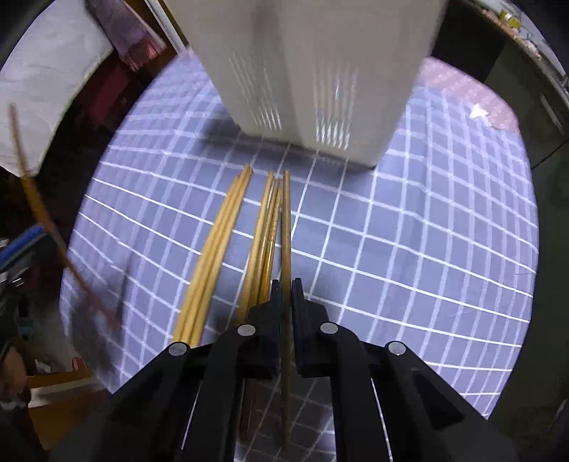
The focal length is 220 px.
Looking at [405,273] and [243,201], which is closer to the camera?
[405,273]

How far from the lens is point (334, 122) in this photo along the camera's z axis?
0.133 meters

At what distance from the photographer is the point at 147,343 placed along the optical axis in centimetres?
16.2

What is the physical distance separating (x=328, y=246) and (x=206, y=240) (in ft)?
0.320

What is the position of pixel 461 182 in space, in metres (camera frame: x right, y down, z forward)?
(0.168, -0.049, 0.149)

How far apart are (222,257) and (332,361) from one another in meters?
0.123

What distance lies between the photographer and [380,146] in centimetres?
13.5

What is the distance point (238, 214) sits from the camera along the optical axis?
17.3cm

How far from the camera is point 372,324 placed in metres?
0.139

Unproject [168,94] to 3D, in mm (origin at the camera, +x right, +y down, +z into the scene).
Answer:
(-166, -204, 238)

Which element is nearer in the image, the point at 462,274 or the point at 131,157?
the point at 462,274

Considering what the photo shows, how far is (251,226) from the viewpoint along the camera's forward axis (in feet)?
0.557

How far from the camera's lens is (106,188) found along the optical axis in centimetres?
21.6

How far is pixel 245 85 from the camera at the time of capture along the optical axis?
0.410 ft

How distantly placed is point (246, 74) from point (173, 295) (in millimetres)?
180

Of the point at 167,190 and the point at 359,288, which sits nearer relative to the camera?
the point at 359,288

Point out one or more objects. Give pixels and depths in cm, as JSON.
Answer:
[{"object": "holder", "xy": [313, 71], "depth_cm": 9.4}]

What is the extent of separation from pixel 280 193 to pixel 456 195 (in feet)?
0.519
